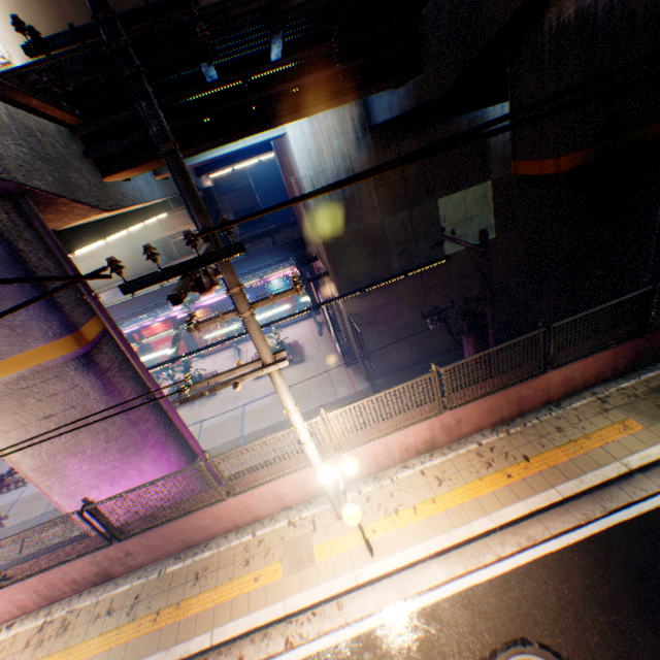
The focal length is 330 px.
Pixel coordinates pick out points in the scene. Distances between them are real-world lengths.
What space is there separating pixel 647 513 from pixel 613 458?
991mm

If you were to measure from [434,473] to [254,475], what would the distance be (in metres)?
3.93

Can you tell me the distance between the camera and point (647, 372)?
789 centimetres

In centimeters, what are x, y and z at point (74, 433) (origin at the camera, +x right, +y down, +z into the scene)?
(-584, 237, 755)

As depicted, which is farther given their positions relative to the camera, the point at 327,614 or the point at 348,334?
the point at 348,334

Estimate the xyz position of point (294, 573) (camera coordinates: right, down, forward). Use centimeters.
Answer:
(-69, 473, 640)

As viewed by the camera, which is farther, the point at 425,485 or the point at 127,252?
the point at 127,252

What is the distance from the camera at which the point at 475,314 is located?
401 inches

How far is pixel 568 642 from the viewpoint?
471 centimetres

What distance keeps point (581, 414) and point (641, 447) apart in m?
1.16

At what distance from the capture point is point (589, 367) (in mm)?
7707

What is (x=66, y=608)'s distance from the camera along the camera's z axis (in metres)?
7.17

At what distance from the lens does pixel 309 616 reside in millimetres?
5898

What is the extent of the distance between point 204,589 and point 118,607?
1.96m

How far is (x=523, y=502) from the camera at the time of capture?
6266 mm

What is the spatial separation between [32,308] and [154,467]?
15.1ft

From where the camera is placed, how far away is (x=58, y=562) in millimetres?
6836

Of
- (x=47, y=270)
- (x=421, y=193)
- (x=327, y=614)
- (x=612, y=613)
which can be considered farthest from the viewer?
(x=421, y=193)

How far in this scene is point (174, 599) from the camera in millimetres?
6656

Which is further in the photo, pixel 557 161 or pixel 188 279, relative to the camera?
pixel 557 161

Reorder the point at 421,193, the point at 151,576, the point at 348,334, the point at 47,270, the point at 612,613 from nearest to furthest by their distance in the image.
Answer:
the point at 612,613 < the point at 47,270 < the point at 151,576 < the point at 421,193 < the point at 348,334

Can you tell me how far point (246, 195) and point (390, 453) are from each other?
44.1 meters

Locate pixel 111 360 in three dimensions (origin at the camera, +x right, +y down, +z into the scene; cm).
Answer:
(-500, 70, 757)
